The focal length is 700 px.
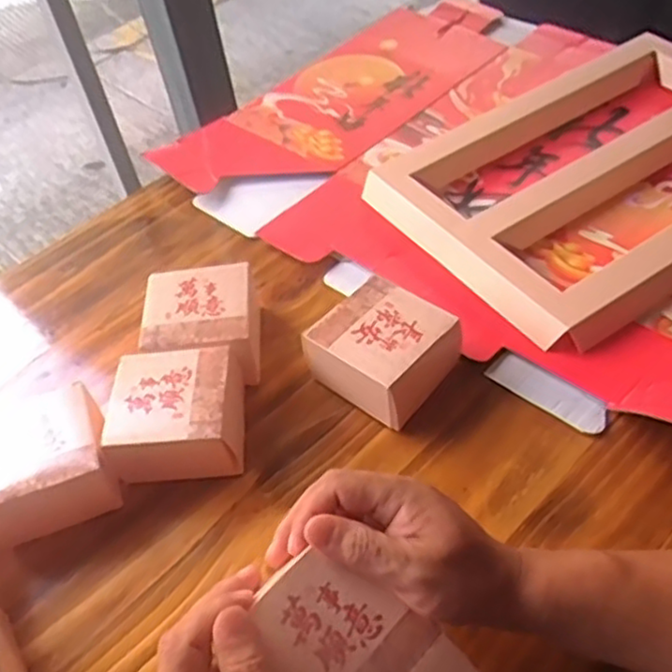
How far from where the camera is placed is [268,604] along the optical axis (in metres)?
0.338

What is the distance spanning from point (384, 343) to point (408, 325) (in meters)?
0.024

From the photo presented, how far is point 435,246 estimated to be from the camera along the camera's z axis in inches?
25.41

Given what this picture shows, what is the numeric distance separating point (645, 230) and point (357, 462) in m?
0.354

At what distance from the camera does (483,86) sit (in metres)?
0.847

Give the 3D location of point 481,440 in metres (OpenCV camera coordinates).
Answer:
(0.111, 0.080, 0.521)

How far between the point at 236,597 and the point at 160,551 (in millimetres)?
163

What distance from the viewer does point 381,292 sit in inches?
22.02

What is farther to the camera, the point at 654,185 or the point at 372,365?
the point at 654,185

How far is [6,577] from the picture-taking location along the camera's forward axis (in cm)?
48.0

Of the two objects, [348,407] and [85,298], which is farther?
[85,298]

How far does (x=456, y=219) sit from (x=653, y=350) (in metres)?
0.209

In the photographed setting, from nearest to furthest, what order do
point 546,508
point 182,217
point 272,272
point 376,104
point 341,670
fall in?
1. point 341,670
2. point 546,508
3. point 272,272
4. point 182,217
5. point 376,104

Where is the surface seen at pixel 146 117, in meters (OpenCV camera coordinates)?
(-0.653, -0.746, 2.535)

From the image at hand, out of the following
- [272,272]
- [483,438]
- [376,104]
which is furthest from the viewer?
[376,104]

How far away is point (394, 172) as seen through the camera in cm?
71.7

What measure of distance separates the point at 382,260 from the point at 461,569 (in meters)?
0.365

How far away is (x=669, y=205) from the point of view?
2.201 ft

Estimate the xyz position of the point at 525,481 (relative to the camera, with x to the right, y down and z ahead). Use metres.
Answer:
(0.136, 0.105, 0.488)

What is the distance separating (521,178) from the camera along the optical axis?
72.5cm

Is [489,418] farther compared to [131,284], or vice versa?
[131,284]

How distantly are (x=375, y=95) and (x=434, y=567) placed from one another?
0.654 m

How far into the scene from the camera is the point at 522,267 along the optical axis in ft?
1.959
